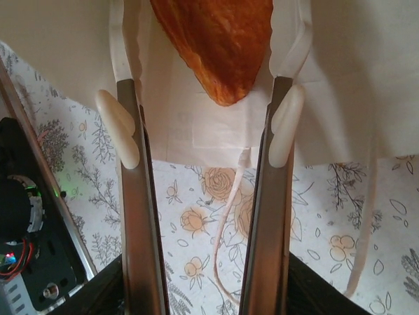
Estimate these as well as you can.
Prompt: The gripper needs to line up with the brown pastry seen at 215,49; what side-to-side move does that take (inches)?
Response: That's 0.3 in to the right.

Prompt: The brown pastry seen at 215,49 - up or down from the gripper's centerline in the wrist image?
Response: Up in the wrist-cam view.

